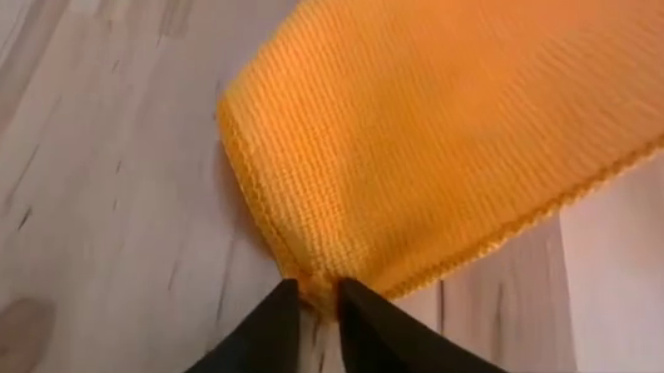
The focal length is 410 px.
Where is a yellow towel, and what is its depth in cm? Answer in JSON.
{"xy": [429, 118], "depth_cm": 11.0}
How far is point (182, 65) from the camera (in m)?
0.13
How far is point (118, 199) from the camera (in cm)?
11.4
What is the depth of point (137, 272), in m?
0.11
